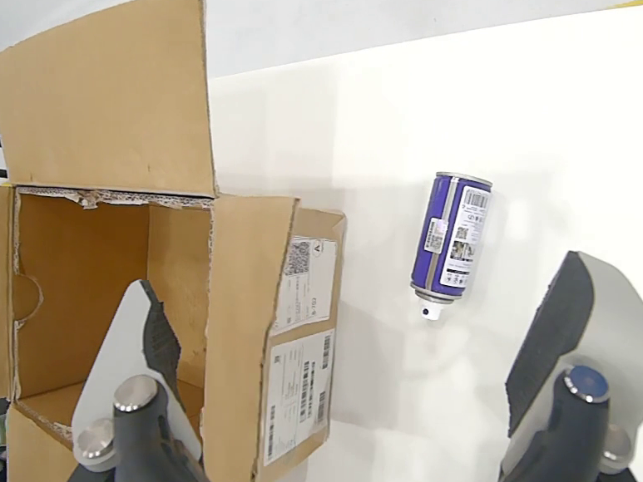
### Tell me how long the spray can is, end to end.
About 4.6 inches

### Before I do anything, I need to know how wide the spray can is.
About 1.8 inches

